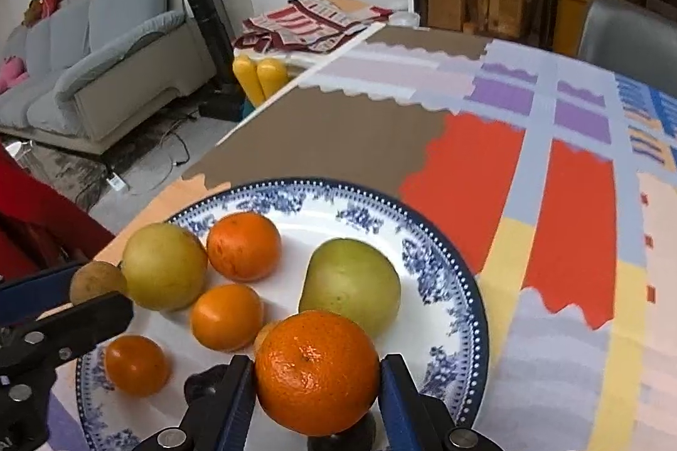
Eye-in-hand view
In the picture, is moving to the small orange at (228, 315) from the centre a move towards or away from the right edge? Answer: Away from
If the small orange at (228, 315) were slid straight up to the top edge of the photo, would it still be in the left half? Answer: Yes
